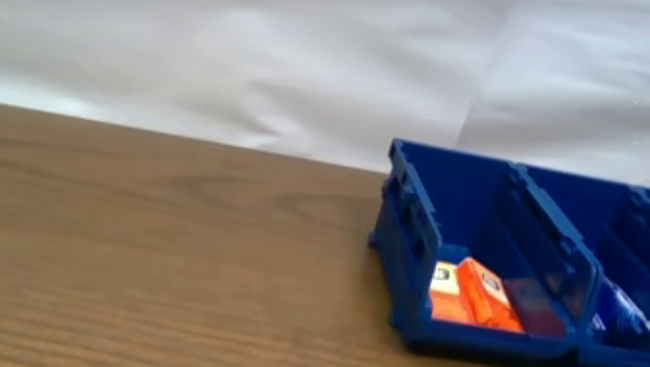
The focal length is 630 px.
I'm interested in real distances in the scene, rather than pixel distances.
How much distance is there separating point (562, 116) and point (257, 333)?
39.3 cm

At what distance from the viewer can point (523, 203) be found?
46.9 cm

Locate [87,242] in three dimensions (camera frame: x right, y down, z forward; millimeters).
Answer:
(-166, 40, 418)

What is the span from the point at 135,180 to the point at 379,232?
0.675ft

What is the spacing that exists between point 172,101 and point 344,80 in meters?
0.163

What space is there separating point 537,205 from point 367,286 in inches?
5.03

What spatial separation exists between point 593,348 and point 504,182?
151 mm

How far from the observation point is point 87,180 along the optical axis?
1.627ft

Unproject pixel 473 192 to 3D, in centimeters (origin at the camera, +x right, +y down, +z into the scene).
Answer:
(11.5, 0.8, 51.5)

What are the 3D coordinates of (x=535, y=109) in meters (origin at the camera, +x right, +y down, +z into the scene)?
(0.193, -0.067, 0.625)

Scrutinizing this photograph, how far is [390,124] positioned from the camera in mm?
622

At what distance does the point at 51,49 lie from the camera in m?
0.564

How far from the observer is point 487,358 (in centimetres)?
41.5

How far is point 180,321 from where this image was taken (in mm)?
371

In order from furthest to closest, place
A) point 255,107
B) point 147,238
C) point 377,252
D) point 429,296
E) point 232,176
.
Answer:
1. point 255,107
2. point 232,176
3. point 377,252
4. point 147,238
5. point 429,296

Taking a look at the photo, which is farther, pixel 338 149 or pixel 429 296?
pixel 338 149

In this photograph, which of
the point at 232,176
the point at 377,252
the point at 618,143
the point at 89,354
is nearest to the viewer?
the point at 89,354

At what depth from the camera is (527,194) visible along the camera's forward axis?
469 millimetres

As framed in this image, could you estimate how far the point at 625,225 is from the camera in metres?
0.512

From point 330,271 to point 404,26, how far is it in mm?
238

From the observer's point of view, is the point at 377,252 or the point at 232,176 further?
the point at 232,176

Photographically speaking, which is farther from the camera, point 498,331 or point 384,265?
point 384,265

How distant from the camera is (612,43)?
60.0 centimetres
